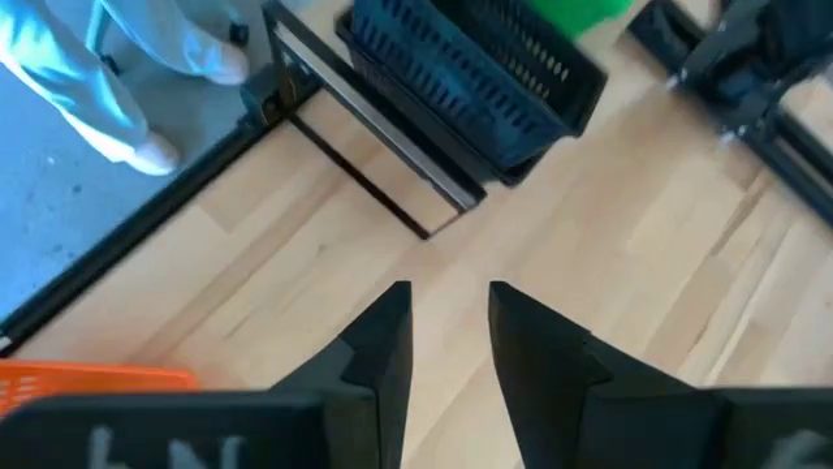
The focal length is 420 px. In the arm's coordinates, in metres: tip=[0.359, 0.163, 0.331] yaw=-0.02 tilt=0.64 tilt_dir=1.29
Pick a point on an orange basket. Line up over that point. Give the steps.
Orange basket: at (33, 379)
Spot straight below the gripper: (363, 331)
Error right in the picture ≈ -0.272 m
Error up in the picture ≈ -0.042 m
Picture right, in the arm's axes = (cos(yaw), sin(yaw)) = (cos(-0.02), sin(-0.02)) = (1.000, -0.020)
Picture up, in the arm's axes = (-sin(yaw), cos(yaw)) = (0.020, 1.000)
Move = error right × picture right + error up × picture up = -0.272 × (1.000, -0.020) + (-0.042) × (0.020, 1.000) = (-0.273, -0.037) m
New position = tip + move = (0.359, 0.163) + (-0.273, -0.037) = (0.086, 0.126) m
Distance to move = √((-0.273)² + (-0.037)²) = 0.275 m
Lined up before moving (within 0.02 m)? 0.275 ≥ 0.02, so no
